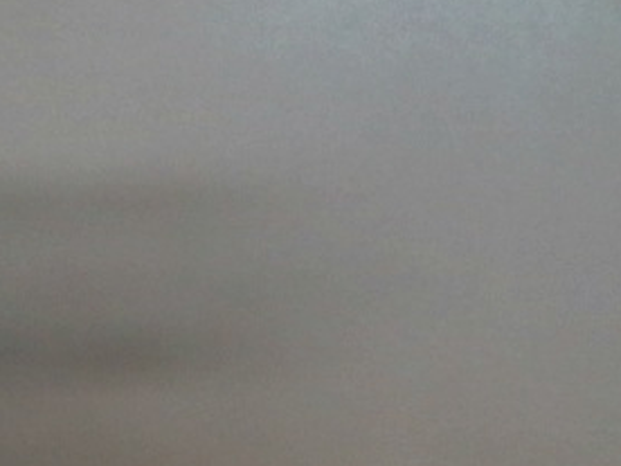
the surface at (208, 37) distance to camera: 57 centimetres
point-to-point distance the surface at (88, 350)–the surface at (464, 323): 27 centimetres
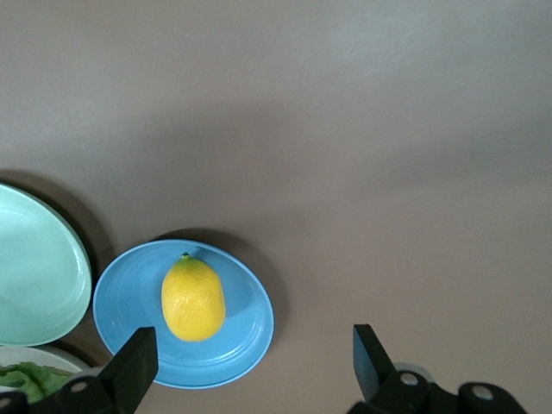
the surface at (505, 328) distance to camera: 40 centimetres
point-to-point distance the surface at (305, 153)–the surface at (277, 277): 14 centimetres
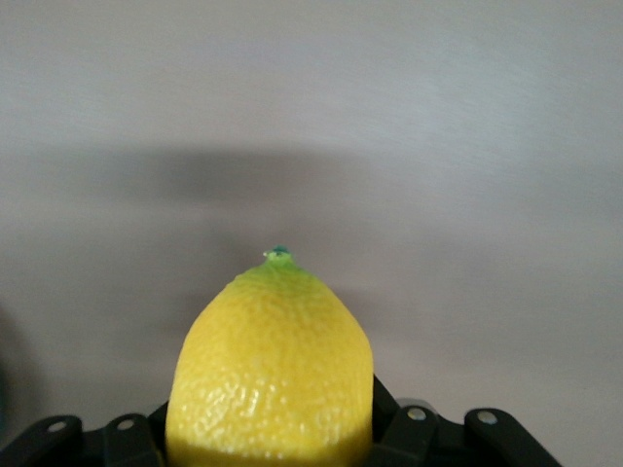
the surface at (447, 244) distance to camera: 23 centimetres
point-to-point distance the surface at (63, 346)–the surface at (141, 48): 20 centimetres
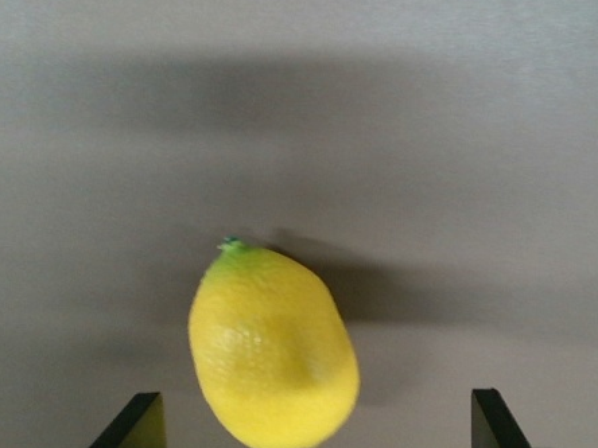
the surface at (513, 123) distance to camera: 21 centimetres
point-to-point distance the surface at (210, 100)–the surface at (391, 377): 15 centimetres
